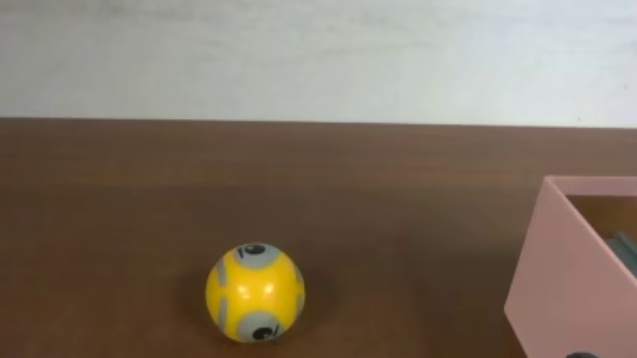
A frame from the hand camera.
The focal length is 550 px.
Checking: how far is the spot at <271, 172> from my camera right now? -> 0.519 meters
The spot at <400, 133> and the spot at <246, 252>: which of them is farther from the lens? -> The spot at <400, 133>
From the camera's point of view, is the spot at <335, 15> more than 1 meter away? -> Nope
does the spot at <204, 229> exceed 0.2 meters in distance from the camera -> Yep
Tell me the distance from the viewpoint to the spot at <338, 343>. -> 0.333 meters
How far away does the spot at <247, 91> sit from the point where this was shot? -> 0.607 meters
